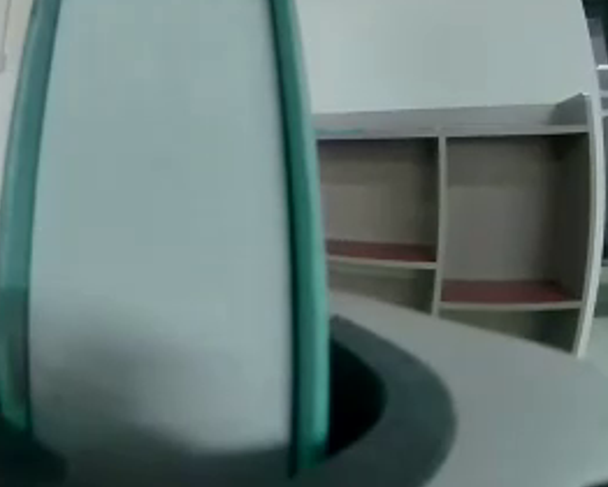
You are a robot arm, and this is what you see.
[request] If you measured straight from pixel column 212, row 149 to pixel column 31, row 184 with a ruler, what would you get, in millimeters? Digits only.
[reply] 38
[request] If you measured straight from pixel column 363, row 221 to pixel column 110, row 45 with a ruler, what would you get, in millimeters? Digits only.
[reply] 724
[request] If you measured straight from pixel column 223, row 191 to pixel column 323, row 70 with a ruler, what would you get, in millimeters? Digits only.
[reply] 735
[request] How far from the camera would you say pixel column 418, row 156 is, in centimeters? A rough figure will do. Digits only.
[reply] 71
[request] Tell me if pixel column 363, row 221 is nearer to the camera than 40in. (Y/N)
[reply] Y.
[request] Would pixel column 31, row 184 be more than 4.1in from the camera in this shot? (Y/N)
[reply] N.
